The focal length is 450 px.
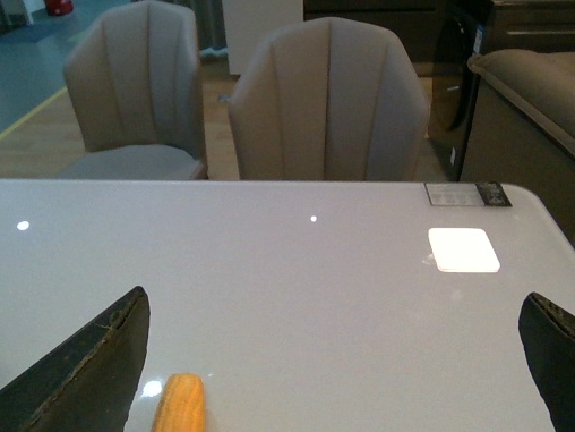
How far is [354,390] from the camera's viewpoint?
47.2 centimetres

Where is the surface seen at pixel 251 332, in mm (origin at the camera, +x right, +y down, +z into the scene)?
(-42, 139, 540)

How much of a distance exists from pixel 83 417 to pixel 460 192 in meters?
0.799

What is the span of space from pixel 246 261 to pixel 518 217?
45.4 cm

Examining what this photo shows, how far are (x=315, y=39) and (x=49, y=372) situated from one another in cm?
102.5

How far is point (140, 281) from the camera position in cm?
62.4

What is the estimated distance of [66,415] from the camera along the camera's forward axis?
0.071 metres

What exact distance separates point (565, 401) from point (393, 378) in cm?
42.8

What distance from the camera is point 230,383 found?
474 mm

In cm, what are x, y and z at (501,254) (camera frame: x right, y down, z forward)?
(31.8, 5.7, 66.0)

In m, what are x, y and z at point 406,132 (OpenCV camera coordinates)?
(0.261, -0.183, 0.977)

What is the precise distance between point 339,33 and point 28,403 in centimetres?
104.2

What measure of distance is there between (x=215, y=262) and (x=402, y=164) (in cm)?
53.2

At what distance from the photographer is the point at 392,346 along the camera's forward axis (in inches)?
20.50

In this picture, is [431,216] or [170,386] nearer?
[170,386]

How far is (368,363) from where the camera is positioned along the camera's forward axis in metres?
0.501

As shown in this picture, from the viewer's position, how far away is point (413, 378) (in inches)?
19.10

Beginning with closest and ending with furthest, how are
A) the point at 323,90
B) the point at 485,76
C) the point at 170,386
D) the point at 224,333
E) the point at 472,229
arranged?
1. the point at 170,386
2. the point at 224,333
3. the point at 472,229
4. the point at 323,90
5. the point at 485,76

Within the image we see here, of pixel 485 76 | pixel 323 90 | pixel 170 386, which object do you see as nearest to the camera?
pixel 170 386

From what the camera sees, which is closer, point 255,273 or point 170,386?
point 170,386

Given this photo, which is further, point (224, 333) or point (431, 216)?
point (431, 216)

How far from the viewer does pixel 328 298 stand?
1.934ft

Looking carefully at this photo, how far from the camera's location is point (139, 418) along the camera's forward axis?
1.433ft
